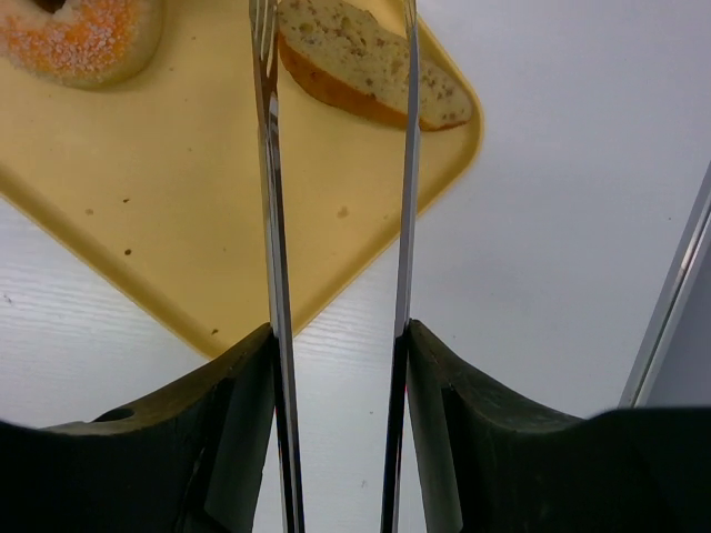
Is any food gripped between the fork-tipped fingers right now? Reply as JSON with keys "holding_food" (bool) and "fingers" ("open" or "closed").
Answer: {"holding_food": false, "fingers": "open"}
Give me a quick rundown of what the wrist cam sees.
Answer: A yellow tray sits on a white surface, with a ring-shaped baked item with a white and orange topping at the top left and a slice of bread-like food near its right corner. A few dark crumbs are scattered on the tray. The gripper's two dark jaws come in from the bottom, each with a long metal fork-like tine piece extending over the tray.
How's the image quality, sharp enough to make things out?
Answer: Slightly soft, but clear enough
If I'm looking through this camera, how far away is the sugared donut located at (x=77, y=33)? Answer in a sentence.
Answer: The sugared donut located at (x=77, y=33) is at a depth of 7.5 inches.
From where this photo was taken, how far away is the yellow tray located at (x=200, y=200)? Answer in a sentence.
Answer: The distance from the camera to the yellow tray located at (x=200, y=200) is 9.8 inches.
